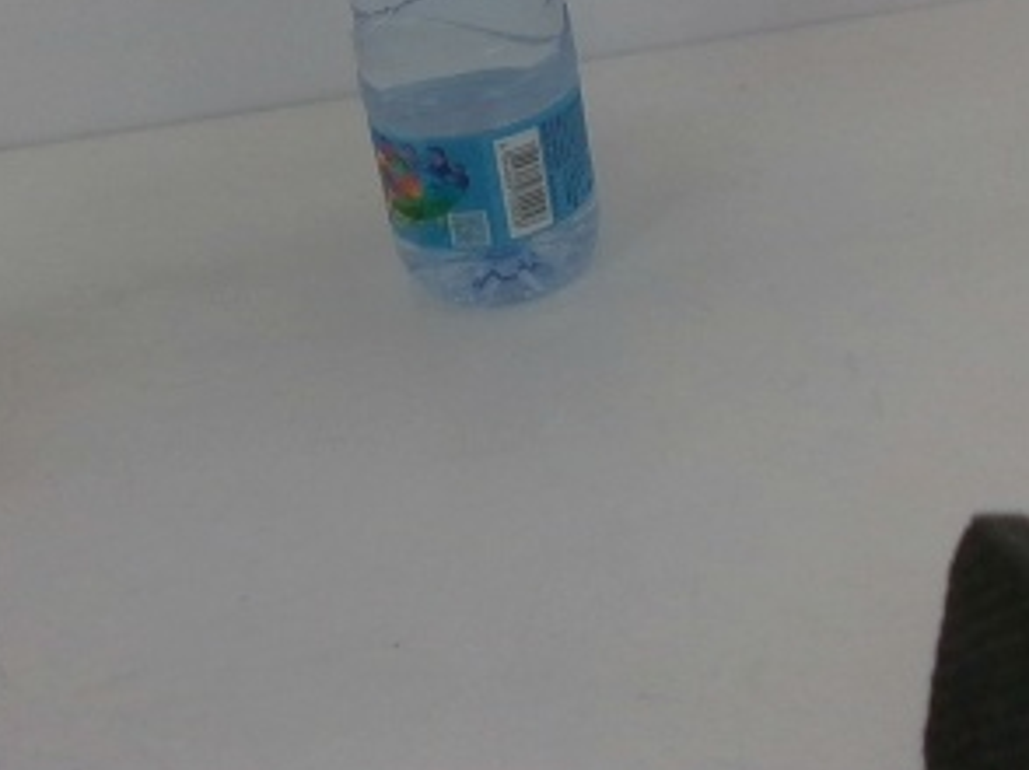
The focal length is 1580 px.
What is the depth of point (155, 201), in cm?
60.6
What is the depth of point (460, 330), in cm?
48.1
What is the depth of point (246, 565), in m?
0.40
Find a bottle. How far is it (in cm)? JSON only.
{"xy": [467, 68], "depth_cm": 45.5}
